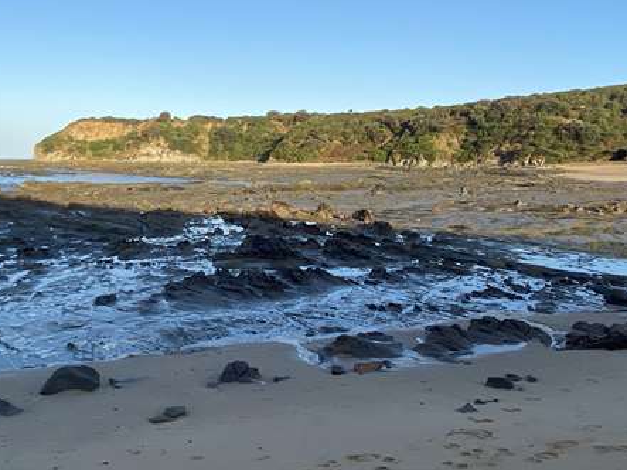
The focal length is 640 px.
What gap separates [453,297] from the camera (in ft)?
32.7

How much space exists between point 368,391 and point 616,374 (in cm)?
237

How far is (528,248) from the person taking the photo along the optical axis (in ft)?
50.7

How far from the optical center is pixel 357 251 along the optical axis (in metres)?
13.2

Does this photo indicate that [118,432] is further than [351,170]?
No

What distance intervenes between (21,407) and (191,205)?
756 inches

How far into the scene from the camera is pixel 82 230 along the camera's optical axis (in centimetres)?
1622

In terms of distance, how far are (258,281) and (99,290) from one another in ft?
8.02

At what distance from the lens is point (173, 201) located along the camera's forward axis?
82.2ft

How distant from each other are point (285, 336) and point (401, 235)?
30.1 ft

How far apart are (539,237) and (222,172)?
4560 cm

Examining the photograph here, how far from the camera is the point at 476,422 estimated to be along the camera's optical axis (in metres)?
4.88

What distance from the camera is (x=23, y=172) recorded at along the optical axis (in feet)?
192

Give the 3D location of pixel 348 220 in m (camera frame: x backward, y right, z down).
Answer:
(-19.36, 1.00, -0.45)

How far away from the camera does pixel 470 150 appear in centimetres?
8253

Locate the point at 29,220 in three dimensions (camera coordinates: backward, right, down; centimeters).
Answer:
(-1746, -818, -42)

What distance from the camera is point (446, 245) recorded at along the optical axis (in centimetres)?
1505

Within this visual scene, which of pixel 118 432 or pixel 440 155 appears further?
pixel 440 155

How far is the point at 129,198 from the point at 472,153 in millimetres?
62746

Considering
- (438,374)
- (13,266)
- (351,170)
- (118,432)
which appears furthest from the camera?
(351,170)

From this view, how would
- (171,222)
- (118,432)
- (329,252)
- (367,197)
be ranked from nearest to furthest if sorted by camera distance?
1. (118,432)
2. (329,252)
3. (171,222)
4. (367,197)

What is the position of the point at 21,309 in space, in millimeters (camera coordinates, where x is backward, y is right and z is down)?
(-8209, -3932, 1010)

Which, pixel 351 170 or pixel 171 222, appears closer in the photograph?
pixel 171 222
